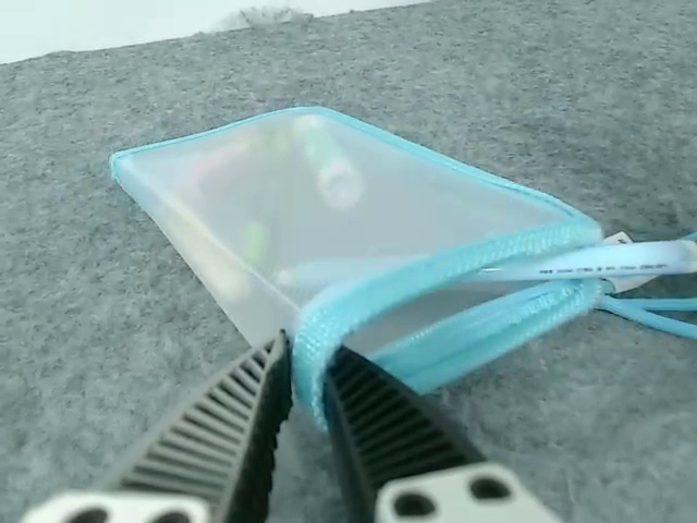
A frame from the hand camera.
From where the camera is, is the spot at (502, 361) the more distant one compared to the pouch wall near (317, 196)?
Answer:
No
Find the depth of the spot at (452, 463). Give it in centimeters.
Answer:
Somewhere near 8.2 centimeters.
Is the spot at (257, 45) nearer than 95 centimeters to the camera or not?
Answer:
Yes
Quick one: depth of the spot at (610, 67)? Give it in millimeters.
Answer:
It's 352 millimeters away.
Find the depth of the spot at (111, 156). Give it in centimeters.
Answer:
29.8 centimeters, roughly.
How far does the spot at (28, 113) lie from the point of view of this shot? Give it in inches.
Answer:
I'd estimate 13.3 inches.
